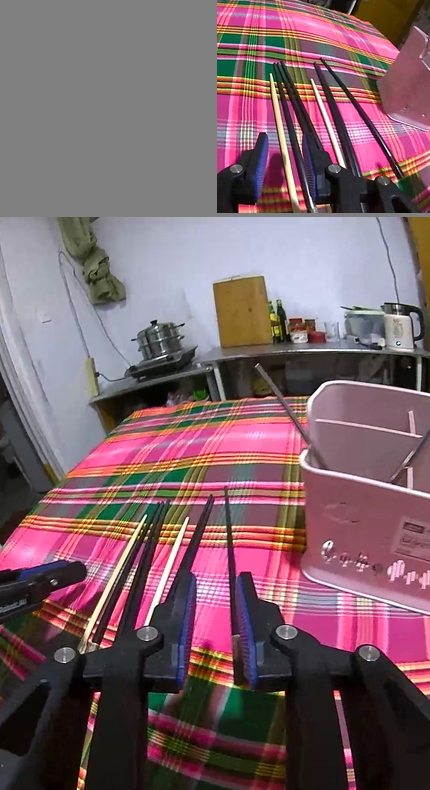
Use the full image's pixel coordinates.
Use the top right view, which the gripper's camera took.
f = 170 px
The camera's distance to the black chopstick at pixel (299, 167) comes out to 157 mm.
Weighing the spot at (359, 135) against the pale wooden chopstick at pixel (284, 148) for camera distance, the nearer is the pale wooden chopstick at pixel (284, 148).
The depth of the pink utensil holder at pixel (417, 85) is 224 mm.
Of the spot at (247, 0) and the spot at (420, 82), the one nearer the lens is the spot at (420, 82).
